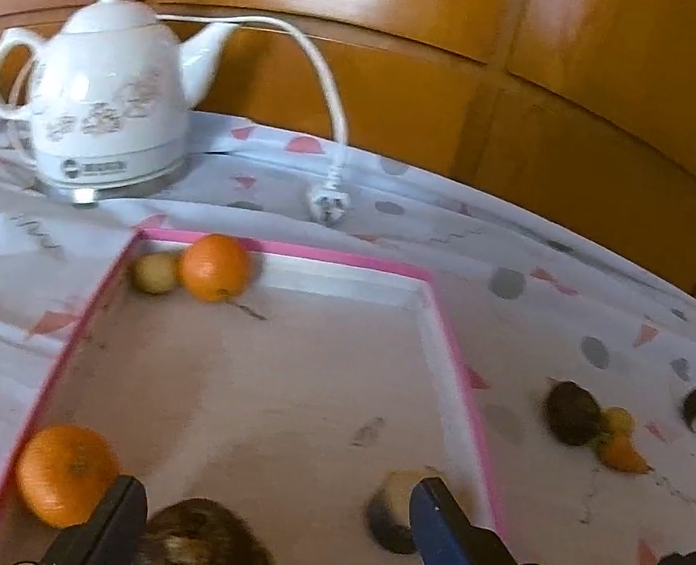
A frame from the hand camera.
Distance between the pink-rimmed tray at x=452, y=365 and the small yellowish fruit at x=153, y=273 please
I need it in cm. 16.9 centimeters.
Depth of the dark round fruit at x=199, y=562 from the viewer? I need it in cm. 11.4 centimeters.
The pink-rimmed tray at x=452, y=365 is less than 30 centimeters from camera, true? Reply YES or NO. YES.
